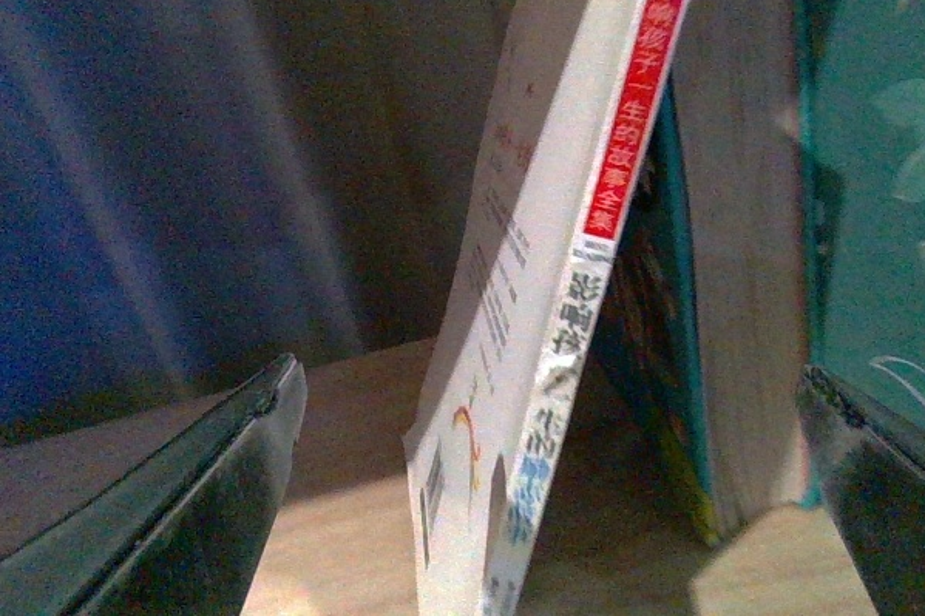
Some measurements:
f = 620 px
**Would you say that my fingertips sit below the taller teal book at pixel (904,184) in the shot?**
Yes.

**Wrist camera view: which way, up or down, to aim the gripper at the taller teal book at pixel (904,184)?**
Should be up.

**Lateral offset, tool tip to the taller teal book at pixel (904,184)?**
Estimate: 83 mm right.

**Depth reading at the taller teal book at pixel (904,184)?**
Approximately 137 mm.

